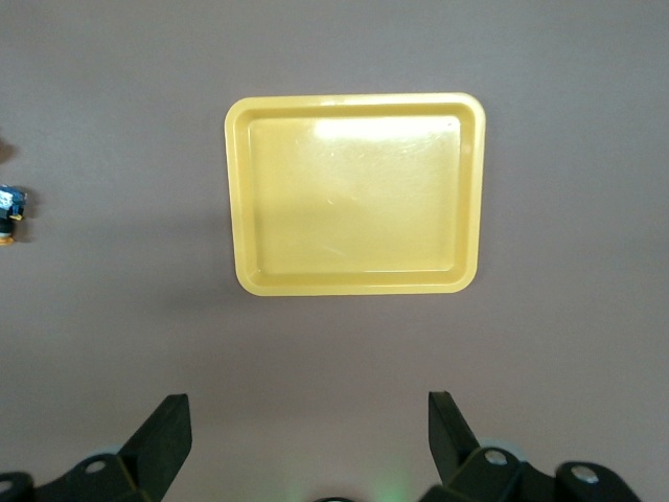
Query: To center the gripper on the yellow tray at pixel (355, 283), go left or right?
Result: right
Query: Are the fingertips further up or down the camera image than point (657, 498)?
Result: up
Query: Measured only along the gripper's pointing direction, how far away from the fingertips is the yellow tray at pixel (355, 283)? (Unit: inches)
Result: roughly 15.8 in
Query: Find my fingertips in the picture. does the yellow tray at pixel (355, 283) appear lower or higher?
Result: higher
